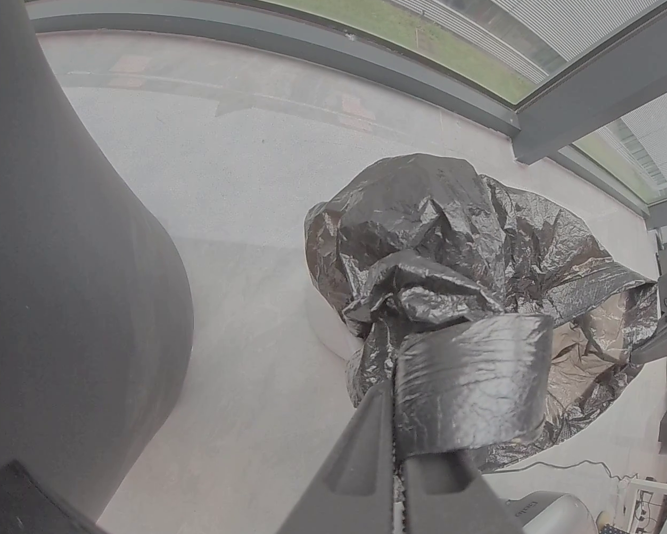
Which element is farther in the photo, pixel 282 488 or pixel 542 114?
pixel 542 114

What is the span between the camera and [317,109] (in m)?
0.475

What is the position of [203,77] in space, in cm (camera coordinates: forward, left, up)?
(42.2, 25.2, 33.1)

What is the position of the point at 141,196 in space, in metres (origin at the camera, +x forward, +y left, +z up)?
(0.371, 0.289, 0.096)

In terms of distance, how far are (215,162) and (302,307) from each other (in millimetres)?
262

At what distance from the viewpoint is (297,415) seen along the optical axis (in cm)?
37.7

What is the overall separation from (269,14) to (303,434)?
727mm

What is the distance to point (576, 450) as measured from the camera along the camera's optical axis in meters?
0.515

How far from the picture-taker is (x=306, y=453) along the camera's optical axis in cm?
36.9

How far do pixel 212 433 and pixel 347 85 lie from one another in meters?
0.643

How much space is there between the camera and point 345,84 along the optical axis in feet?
1.640

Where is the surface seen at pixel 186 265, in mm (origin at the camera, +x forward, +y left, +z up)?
(375, 207, 0)

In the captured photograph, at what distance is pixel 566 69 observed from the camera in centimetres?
39.5

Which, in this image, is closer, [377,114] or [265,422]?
[265,422]

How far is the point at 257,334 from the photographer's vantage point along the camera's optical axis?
38.4 cm

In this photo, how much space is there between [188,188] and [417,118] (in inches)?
18.89

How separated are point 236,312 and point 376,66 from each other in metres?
0.523

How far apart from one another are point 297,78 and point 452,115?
379mm

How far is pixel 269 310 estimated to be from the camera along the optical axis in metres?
0.395

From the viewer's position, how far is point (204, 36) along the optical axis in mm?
409
